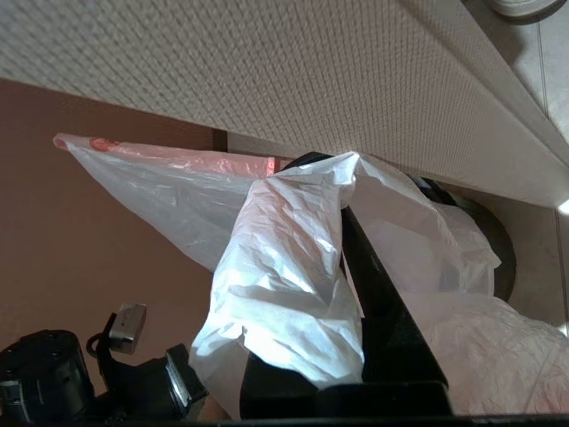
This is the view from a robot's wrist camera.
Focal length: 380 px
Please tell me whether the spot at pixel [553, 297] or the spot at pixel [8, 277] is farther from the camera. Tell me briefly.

The spot at pixel [8, 277] is farther.

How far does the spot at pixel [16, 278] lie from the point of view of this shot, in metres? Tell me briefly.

0.557 metres or so.

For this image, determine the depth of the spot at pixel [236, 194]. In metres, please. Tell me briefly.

I'd estimate 0.498 metres.

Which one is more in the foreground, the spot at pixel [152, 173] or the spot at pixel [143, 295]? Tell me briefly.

The spot at pixel [152, 173], I think.

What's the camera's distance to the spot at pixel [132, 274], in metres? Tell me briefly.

0.679 metres or so.

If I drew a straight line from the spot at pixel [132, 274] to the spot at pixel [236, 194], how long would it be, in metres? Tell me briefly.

Around 0.308 metres, point to point.

